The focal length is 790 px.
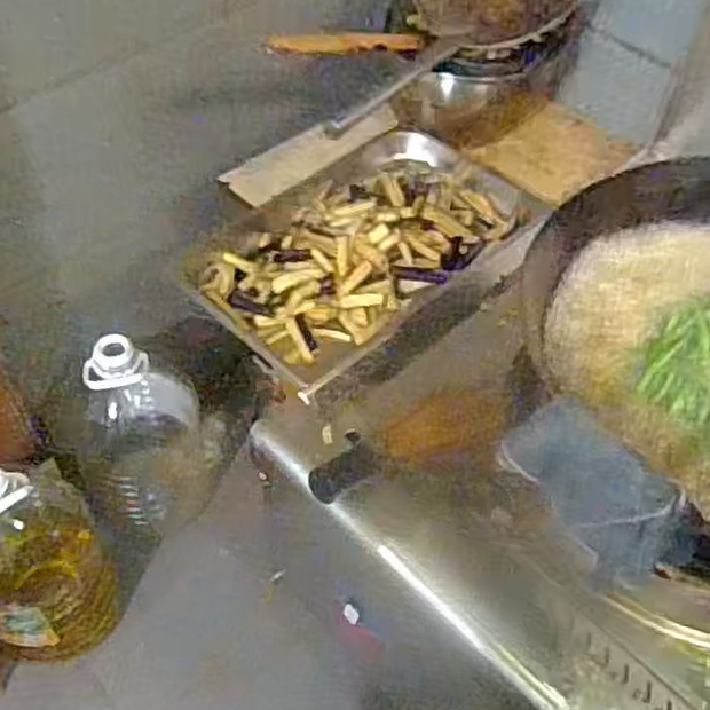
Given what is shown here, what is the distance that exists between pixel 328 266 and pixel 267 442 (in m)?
0.309

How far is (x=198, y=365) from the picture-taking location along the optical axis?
1.761m

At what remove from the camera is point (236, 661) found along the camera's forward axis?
150.8 cm

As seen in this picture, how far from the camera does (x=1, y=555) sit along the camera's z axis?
142.4 cm

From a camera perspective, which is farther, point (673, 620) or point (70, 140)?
point (70, 140)

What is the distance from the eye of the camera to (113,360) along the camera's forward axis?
1.445 m

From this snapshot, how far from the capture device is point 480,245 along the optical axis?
126.1 centimetres

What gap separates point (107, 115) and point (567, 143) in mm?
802

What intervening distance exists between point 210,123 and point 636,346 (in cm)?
99.5

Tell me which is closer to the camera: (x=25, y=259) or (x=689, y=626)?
(x=689, y=626)

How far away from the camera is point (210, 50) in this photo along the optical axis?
4.974ft

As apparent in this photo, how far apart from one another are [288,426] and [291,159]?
0.570 metres

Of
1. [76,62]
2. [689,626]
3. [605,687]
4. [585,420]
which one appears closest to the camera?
[585,420]

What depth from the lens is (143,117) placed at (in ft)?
4.908

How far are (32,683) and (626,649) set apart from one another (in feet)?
3.928

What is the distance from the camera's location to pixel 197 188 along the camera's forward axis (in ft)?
5.292

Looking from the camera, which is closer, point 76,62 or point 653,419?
point 653,419

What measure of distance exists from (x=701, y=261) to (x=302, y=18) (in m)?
0.922

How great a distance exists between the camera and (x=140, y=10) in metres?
1.414

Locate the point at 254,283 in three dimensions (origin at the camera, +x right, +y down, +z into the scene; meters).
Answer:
(-0.153, -0.094, 1.180)

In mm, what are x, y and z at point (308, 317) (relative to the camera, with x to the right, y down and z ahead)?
(-71, -42, 1134)

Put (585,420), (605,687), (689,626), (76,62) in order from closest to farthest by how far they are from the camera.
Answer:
(585,420), (605,687), (689,626), (76,62)

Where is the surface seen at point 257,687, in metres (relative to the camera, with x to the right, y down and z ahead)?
(-0.200, 0.674, 1.480)
